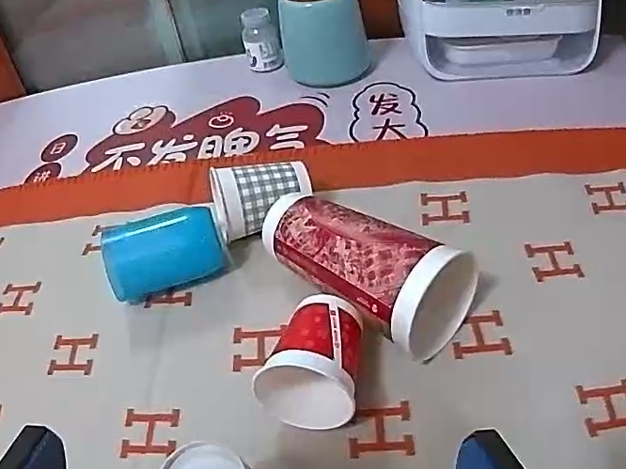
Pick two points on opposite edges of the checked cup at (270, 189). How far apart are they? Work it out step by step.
Actual size ≈ 9.0 cm
Endpoints: (218, 206), (309, 178)
Size in the image = √((309 − 218)² + (206 − 178)²) = 95 px
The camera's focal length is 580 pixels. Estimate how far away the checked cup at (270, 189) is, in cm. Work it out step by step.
Distance = focal length × actual size ÷ size in the image = 580 × 9.0 ÷ 95 = 54.9 cm
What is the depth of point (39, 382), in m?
0.503
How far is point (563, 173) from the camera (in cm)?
54.6
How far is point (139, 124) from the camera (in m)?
0.778
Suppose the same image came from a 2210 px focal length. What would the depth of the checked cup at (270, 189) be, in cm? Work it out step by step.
Distance = focal length × actual size ÷ size in the image = 2210 × 9.0 ÷ 95 = 209.4 cm
